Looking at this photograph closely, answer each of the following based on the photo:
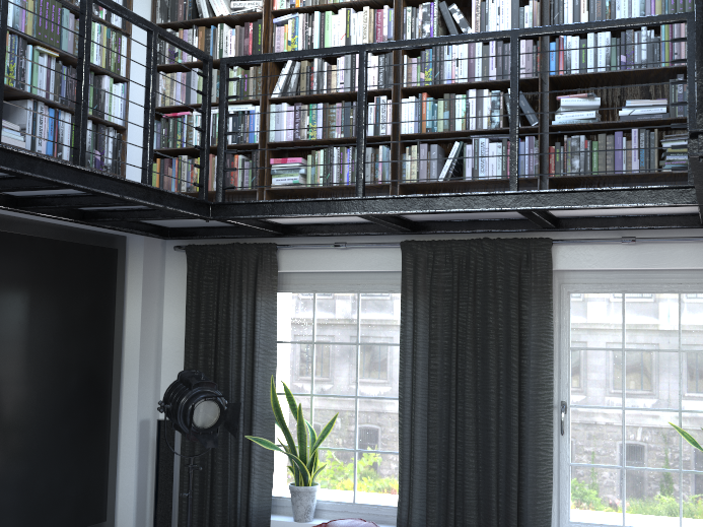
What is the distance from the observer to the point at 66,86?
5.01 metres

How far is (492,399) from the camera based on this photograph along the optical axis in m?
5.20

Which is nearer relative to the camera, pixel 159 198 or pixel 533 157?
pixel 159 198

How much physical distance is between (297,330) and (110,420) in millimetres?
1339

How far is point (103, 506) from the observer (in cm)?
587

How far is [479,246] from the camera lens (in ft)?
17.5

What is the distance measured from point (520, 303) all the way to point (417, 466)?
1.16 meters

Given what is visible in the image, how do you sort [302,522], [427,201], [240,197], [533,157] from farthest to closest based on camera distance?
[240,197]
[302,522]
[533,157]
[427,201]

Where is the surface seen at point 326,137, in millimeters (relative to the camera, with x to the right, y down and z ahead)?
(-155, -784, 5628)

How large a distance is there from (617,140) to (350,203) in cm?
153

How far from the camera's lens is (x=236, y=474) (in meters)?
5.85

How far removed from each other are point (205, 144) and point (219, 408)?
1.51m

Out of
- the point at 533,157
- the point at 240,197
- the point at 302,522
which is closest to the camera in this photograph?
the point at 533,157

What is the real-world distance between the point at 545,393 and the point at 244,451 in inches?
77.4

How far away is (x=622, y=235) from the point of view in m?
5.12

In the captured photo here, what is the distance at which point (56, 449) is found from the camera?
547 cm

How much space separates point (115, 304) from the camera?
5998 mm

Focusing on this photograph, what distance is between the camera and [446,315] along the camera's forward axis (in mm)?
5413

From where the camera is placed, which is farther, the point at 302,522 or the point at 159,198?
the point at 302,522

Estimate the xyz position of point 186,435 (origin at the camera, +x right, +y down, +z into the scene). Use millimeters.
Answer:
(-947, 986, 5230)

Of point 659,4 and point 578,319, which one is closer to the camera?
point 659,4

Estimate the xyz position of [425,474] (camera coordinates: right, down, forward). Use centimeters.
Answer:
(45, 127, 538)

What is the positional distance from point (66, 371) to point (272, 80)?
221 centimetres
